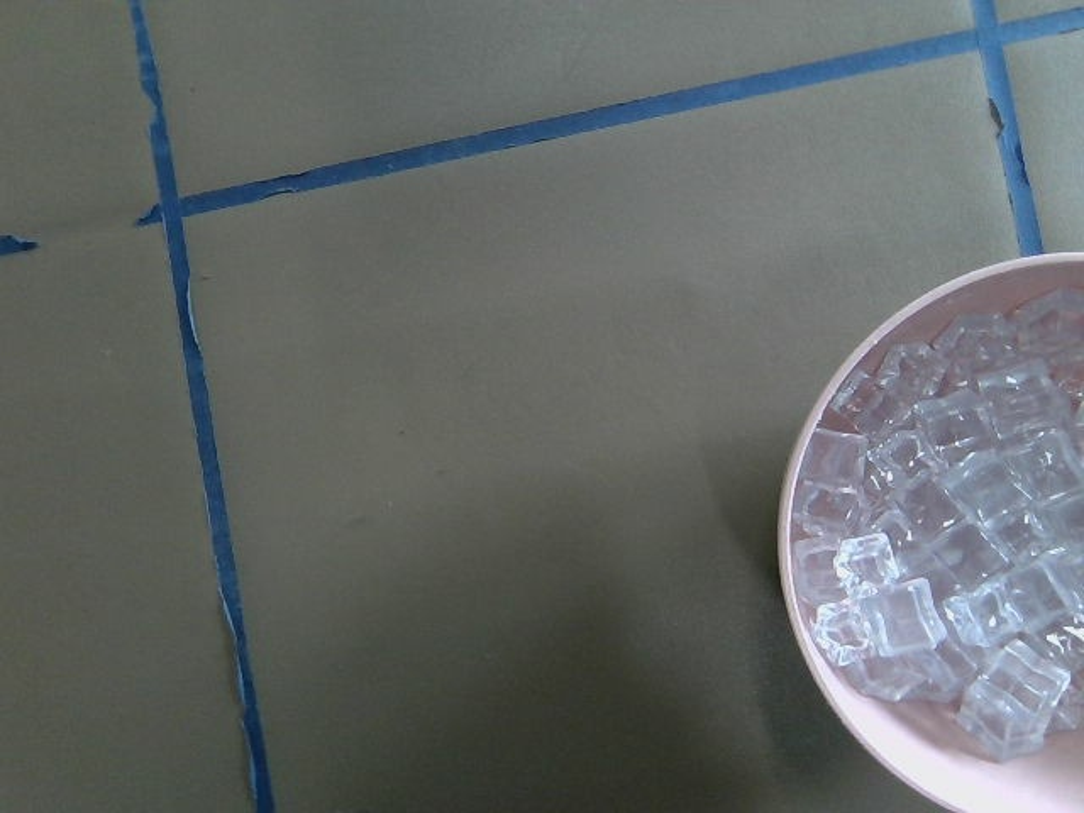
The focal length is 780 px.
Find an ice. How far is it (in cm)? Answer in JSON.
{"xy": [905, 625], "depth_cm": 30.5}
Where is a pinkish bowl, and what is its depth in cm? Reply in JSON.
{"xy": [917, 737], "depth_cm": 31.0}
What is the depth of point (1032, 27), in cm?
36.5
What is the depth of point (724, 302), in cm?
37.5
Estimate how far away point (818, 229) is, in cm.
37.1
